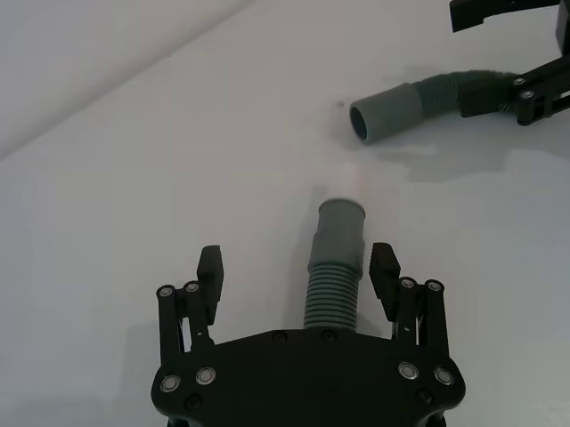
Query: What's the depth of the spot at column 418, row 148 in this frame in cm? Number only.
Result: 22.1
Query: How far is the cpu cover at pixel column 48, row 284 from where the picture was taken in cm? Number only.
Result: Cpu cover not found
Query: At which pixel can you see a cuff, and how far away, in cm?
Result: column 343, row 227, 16.5 cm
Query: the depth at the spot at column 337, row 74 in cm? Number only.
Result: 26.4
